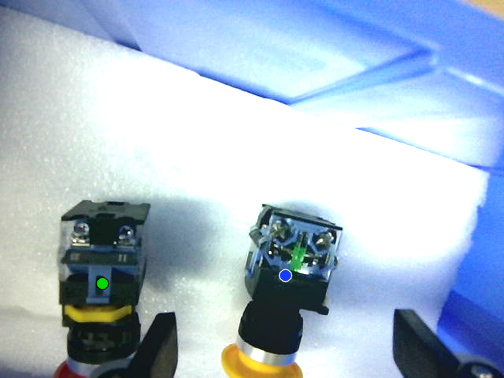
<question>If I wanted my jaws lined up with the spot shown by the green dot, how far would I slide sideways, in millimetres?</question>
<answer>Left by 70 mm.</answer>
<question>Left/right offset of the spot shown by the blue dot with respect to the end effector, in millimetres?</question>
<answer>Right by 1 mm.</answer>
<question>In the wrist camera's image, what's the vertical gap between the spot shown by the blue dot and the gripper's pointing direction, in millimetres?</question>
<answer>Up by 21 mm.</answer>
